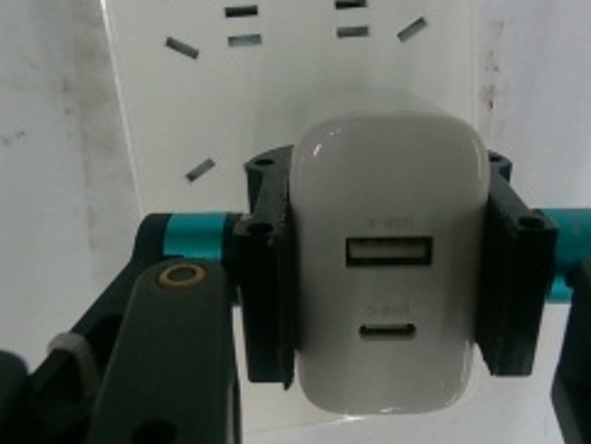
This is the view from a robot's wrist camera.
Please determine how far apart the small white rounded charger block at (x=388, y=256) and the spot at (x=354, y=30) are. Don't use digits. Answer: seventy-three millimetres
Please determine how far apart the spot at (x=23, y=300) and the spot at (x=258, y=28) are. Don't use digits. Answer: one hundred eleven millimetres
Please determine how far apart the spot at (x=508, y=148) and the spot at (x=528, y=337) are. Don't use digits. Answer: one hundred ten millimetres
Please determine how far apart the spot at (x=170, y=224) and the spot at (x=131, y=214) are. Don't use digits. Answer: ninety-three millimetres
